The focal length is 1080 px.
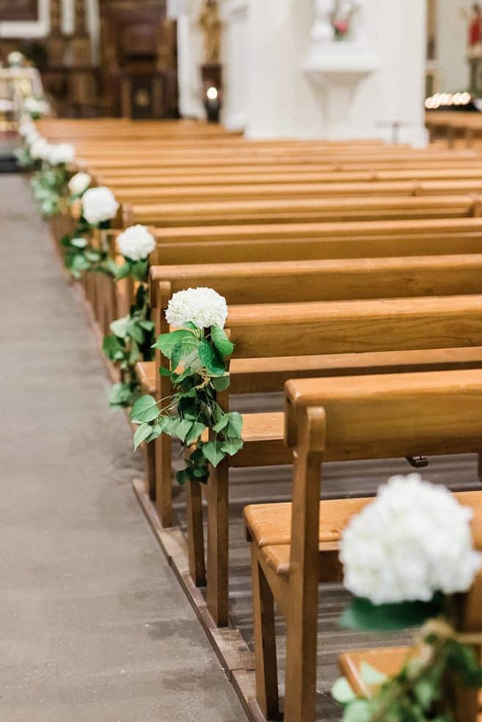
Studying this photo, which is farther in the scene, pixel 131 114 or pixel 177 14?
pixel 131 114

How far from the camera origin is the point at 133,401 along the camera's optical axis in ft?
11.7

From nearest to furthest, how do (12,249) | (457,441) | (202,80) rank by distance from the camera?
(457,441) → (12,249) → (202,80)

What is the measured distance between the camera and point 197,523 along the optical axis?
282 centimetres

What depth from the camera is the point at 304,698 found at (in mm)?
1907

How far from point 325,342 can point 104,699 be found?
35.1 inches

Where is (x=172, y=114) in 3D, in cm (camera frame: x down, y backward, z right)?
(-379, -1668, -105)

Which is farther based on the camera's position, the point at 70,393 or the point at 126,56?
the point at 126,56

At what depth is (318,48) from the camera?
855cm

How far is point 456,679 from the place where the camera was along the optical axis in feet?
4.02

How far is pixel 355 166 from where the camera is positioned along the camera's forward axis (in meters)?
5.98

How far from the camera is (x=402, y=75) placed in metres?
8.89

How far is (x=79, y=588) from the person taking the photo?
280cm

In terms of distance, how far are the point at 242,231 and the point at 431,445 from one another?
2005mm

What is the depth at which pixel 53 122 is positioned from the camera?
1259 centimetres

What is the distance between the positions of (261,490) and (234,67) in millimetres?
7607

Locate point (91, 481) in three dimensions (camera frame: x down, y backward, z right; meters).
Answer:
(0.40, -3.61, -0.50)

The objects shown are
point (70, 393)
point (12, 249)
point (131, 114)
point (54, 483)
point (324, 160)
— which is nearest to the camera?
point (54, 483)

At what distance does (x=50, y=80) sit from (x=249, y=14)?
1163 cm

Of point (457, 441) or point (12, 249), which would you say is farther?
point (12, 249)

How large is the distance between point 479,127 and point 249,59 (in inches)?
139

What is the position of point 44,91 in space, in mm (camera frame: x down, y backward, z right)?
(-4859, -19501, -3539)

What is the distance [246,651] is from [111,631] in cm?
35
